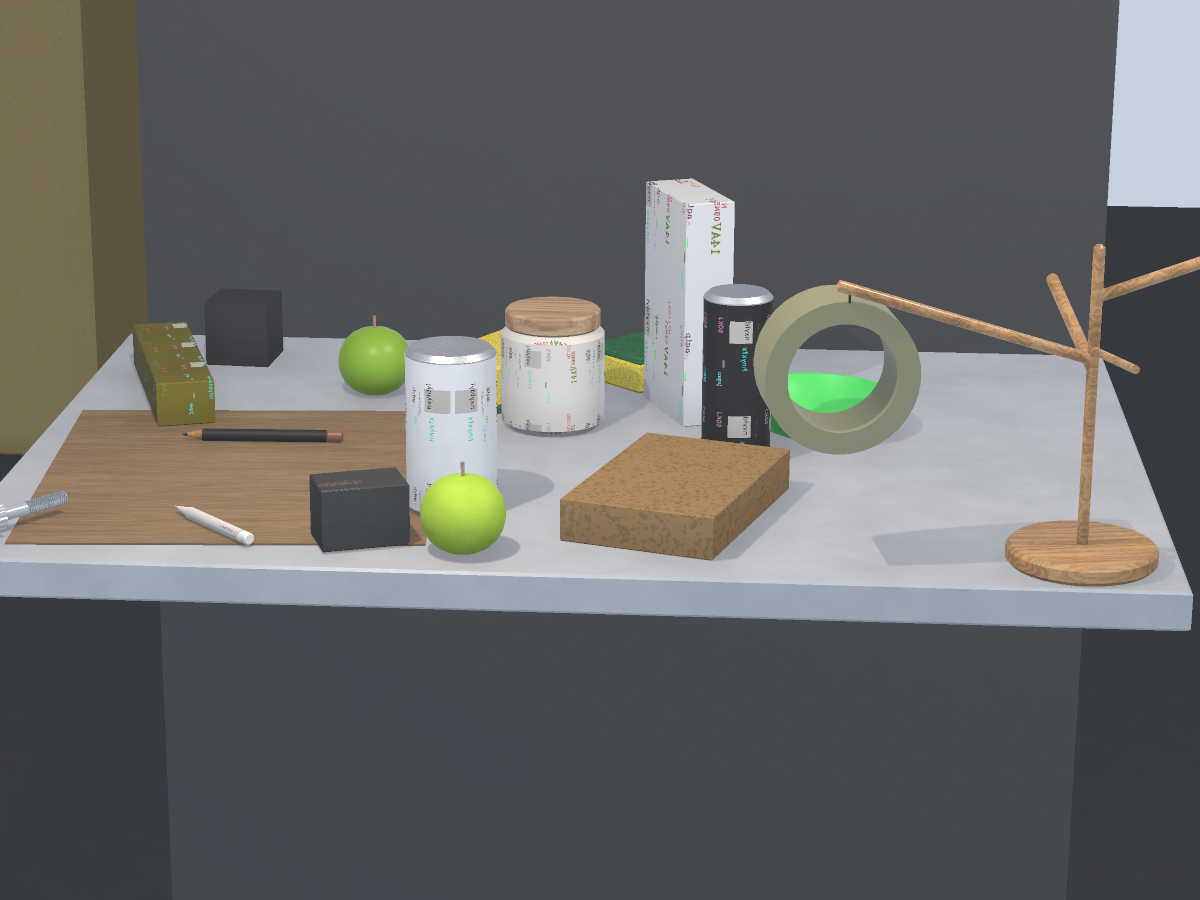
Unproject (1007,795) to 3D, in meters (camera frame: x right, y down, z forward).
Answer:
(0.395, 0.335, 2.759)

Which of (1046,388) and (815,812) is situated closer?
(1046,388)

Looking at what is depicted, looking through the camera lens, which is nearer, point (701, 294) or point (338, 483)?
point (338, 483)

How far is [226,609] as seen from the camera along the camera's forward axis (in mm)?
2757

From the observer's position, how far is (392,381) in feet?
7.702

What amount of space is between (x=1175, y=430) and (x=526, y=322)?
2.845 meters

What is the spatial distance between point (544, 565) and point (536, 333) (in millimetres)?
316

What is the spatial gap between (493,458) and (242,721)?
0.823 m

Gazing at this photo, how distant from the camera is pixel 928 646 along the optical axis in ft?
8.923

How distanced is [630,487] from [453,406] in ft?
0.455

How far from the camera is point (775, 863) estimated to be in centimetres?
279.7

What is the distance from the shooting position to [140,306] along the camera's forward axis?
4945 millimetres

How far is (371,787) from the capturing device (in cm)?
280.2

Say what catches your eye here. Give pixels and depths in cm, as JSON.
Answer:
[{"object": "block", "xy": [243, 327], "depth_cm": 244.3}, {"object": "can", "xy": [449, 411], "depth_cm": 202.7}]

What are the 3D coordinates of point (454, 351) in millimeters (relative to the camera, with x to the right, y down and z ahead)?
(-104, -70, 2033)

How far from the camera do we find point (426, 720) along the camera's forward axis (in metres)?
2.777

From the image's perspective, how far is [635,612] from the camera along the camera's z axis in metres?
1.953
